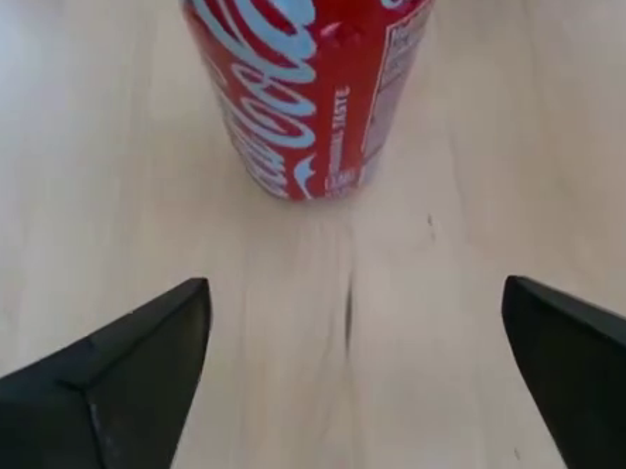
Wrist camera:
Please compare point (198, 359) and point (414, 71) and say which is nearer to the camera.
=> Point (198, 359).
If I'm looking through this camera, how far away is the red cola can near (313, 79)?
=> 4.4 inches.
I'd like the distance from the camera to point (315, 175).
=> 6.2 inches.
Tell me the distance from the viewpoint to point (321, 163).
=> 5.9 inches.
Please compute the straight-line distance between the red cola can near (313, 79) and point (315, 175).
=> 2.0 inches.
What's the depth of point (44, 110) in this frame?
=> 8.4 inches.
